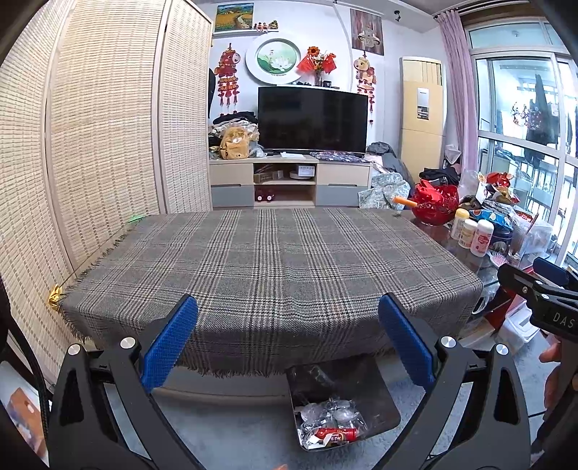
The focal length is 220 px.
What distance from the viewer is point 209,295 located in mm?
367

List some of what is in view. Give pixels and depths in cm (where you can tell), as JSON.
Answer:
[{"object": "plaid tablecloth", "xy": [267, 260], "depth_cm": 48.1}, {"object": "dark square bin", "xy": [383, 409], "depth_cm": 29.0}, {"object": "red wrapper", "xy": [338, 434]}]

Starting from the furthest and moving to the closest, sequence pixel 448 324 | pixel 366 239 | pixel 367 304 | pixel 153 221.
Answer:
1. pixel 153 221
2. pixel 366 239
3. pixel 448 324
4. pixel 367 304

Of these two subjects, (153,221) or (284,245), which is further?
(153,221)

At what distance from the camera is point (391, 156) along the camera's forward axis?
1942 millimetres

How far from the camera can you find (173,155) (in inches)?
33.93

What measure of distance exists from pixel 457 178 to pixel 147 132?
2281 millimetres

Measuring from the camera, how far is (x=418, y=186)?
0.742 meters

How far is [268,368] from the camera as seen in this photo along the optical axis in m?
0.364

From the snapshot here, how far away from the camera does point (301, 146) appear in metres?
1.976

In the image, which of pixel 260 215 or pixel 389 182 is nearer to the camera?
pixel 260 215

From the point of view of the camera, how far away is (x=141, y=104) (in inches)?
23.61

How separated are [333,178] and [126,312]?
169.7cm

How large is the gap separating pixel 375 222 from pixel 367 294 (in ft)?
1.249

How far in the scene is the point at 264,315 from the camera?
1.091 ft

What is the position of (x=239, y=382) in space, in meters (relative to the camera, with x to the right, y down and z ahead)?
(-0.118, 0.358, 0.435)

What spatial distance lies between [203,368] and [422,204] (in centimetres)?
80.4

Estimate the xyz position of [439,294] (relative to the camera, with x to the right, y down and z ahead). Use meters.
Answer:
(0.300, 0.123, 0.359)
